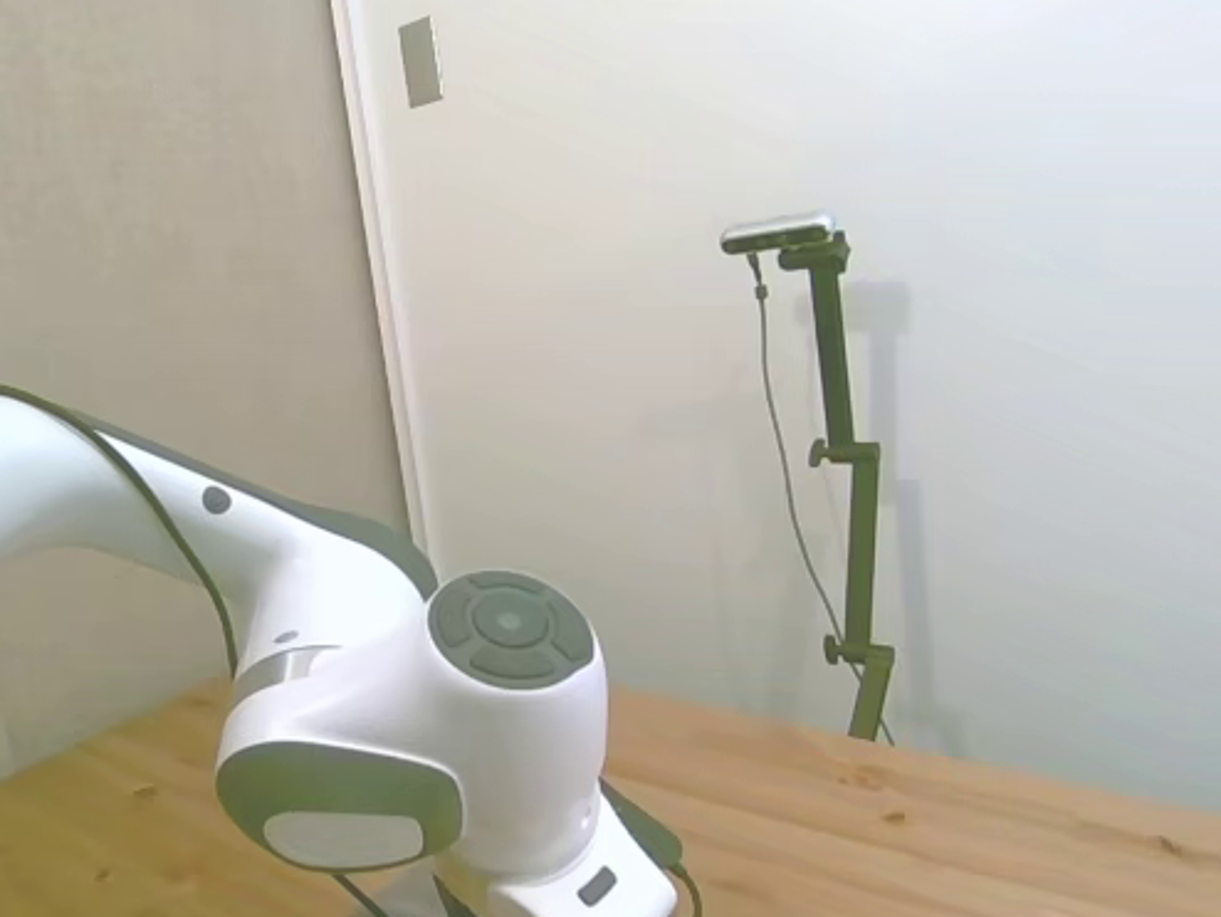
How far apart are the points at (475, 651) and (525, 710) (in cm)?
3.2
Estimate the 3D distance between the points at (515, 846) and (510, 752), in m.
0.074
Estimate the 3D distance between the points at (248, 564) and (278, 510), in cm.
3.1
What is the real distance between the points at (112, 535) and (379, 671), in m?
0.152
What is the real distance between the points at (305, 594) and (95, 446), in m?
0.118
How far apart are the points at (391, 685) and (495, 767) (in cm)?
5.7
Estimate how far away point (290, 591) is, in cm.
47.7
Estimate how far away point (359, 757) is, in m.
0.407
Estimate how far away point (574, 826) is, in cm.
46.3
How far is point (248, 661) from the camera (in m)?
0.463
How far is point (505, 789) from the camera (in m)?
0.421
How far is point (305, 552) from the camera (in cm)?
48.9
